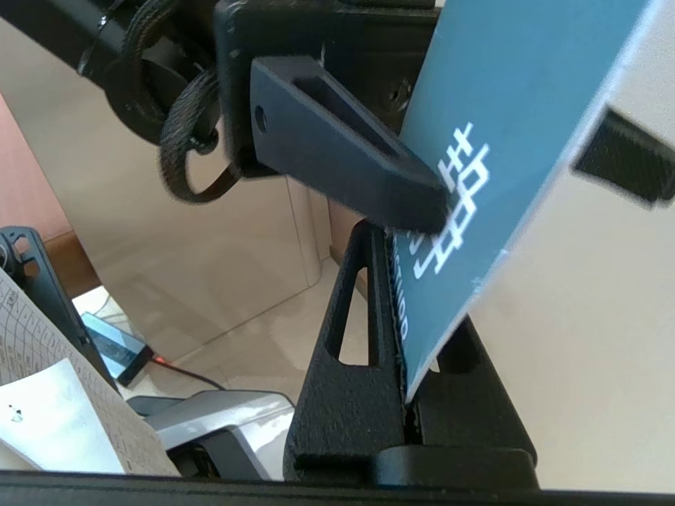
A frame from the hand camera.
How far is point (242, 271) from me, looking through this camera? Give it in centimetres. 96cm
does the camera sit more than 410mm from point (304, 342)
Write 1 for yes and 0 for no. 1
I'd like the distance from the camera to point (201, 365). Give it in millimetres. 1005mm
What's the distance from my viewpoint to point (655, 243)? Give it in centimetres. 34cm
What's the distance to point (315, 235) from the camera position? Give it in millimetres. 1031mm
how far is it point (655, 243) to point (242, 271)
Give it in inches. 30in
